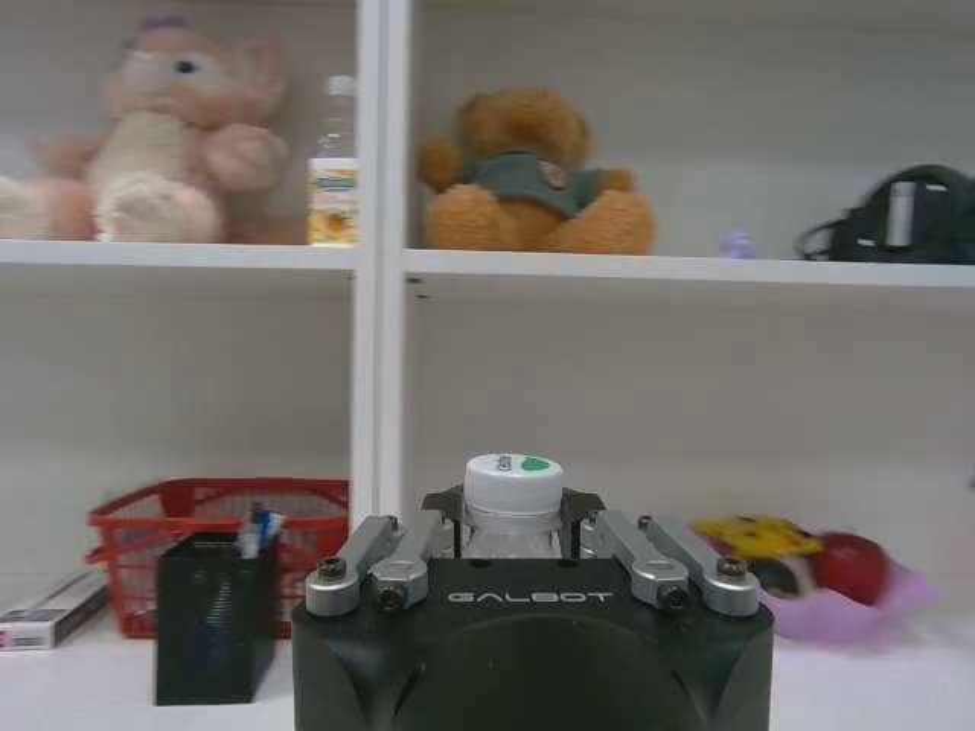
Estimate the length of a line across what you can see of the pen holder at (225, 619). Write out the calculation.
Actual size ≈ 8.4 cm
Edges: (159, 619), (274, 619)
Apparent size = 274 - 159 = 115 px
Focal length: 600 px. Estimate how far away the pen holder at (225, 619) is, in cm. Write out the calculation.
Depth = focal length · actual size / apparent size = 600 · 8.4 / 115 = 43.8 cm
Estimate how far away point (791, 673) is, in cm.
49.4
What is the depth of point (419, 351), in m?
0.672
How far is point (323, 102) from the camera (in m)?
0.691
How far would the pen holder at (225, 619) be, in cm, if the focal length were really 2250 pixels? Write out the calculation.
Depth = focal length · actual size / apparent size = 2250 · 8.4 / 115 = 164.3 cm
